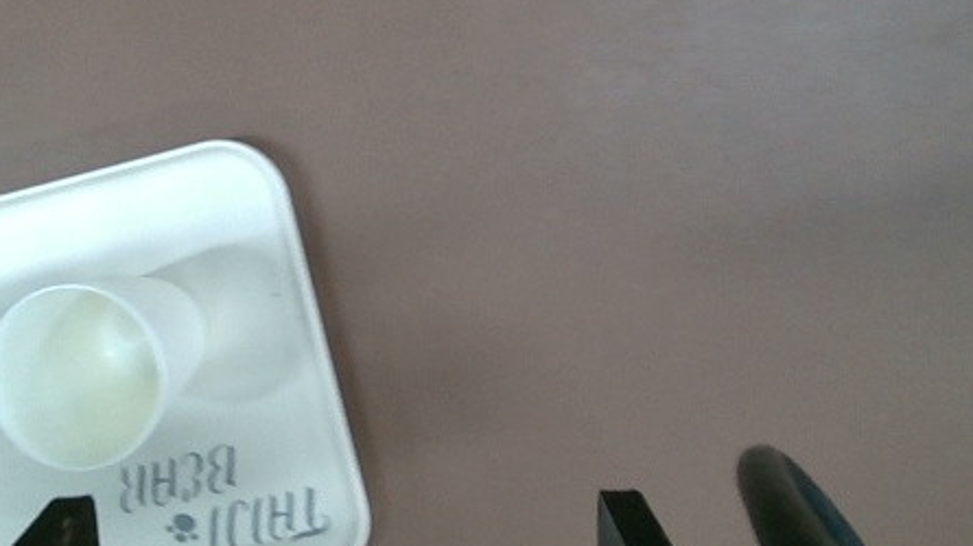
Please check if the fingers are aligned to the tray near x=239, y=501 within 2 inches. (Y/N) N
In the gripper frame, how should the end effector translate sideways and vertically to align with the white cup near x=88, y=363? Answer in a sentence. It's 5.6 inches to the left and 2.0 inches down in the gripper's frame.
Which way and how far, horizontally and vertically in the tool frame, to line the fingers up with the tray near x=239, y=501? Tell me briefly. Go 2.7 inches to the left and 4.8 inches down.
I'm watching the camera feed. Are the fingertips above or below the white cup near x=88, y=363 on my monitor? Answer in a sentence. In the photo, the fingertips are below the white cup near x=88, y=363.
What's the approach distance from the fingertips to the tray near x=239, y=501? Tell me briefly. Still 9.7 inches.
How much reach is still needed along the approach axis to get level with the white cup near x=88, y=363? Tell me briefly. Roughly 9.7 inches.
